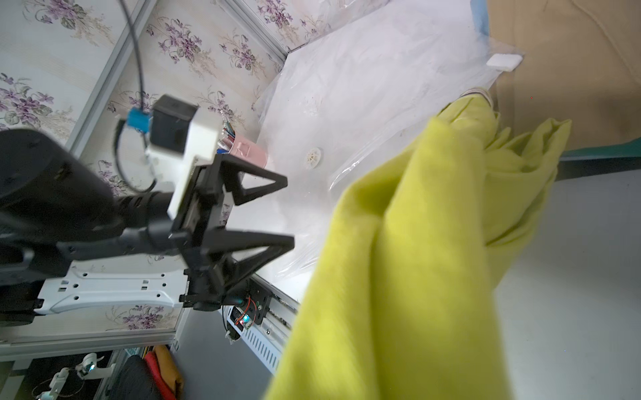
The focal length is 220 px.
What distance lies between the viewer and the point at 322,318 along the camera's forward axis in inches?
2.86

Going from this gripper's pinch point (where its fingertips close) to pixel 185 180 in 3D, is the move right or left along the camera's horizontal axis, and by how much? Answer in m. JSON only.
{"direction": "left", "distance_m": 0.125}

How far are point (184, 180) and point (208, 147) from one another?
3.7cm

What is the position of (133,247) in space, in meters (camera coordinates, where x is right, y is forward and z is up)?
(-0.193, 0.229, -0.047)

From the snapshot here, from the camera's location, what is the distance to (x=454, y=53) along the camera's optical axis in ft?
1.309

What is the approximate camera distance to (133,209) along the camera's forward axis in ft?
0.729

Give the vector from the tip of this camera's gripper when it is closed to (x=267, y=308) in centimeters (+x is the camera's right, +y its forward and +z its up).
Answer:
(-12.3, 40.0, -17.6)

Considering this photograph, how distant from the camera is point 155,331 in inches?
27.69

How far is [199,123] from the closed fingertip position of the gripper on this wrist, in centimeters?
17.6

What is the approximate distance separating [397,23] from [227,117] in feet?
1.942

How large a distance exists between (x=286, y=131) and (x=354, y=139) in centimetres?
27.1

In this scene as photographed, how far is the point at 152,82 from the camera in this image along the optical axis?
2.101 ft

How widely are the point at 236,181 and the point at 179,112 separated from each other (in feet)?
0.339

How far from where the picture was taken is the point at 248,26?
0.801 metres

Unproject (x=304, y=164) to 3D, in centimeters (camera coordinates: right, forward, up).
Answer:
(-4.5, 57.3, 8.2)

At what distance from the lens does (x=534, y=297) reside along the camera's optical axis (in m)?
0.246

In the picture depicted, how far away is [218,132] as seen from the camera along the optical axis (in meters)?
0.192

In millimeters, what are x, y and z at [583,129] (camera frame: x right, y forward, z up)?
(211, 182, 53)

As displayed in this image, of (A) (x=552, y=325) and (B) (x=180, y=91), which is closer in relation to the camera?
(A) (x=552, y=325)

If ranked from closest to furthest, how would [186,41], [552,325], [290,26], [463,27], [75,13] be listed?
[552,325]
[463,27]
[75,13]
[186,41]
[290,26]

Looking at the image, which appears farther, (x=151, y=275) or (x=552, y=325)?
(x=151, y=275)

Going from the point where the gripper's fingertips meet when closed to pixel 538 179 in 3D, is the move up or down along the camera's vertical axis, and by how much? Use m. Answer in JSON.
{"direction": "up", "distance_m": 0.063}

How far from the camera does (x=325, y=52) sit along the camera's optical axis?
0.678 m

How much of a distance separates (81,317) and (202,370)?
0.342m

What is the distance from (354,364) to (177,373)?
837mm

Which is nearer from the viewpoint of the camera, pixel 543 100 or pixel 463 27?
pixel 543 100

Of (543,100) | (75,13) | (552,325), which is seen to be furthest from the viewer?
(75,13)
